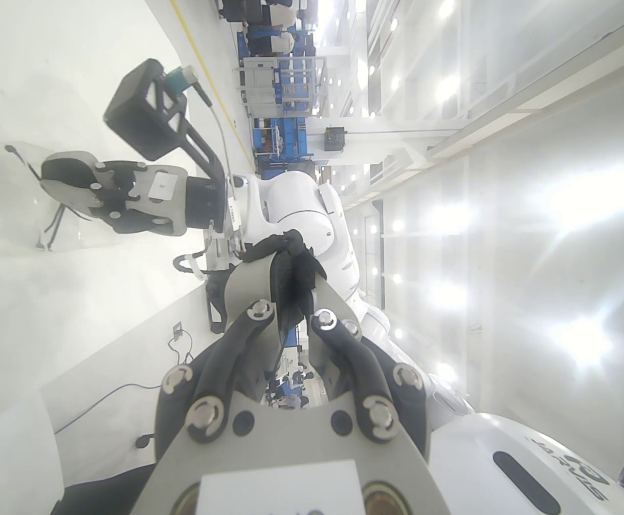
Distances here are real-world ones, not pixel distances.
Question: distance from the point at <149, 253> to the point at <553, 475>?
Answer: Close to 647 mm.

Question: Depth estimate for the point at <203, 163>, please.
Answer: Roughly 188 mm from the viewpoint.

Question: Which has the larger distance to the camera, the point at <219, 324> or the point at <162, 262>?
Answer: The point at <219, 324> is the more distant one.

